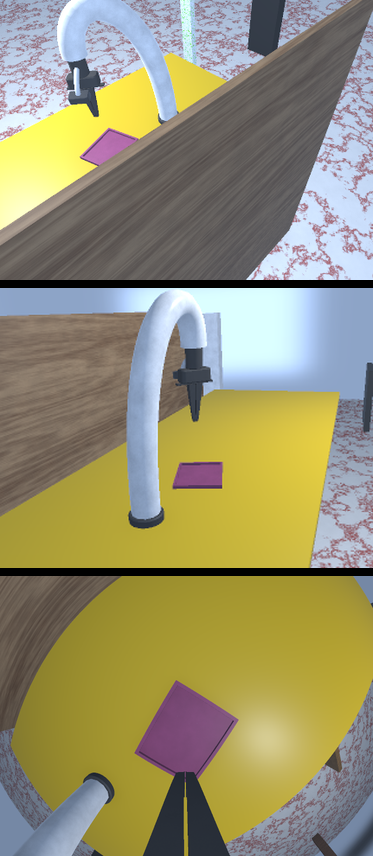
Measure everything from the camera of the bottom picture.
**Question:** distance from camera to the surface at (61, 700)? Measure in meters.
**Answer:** around 0.299 meters

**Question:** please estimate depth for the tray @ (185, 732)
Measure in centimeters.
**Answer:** around 30.2 centimeters

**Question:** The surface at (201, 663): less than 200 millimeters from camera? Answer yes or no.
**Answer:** no

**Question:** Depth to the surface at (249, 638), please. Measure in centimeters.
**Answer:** around 27.8 centimeters

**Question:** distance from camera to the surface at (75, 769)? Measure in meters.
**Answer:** around 0.323 meters

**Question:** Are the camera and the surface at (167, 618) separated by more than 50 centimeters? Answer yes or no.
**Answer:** no

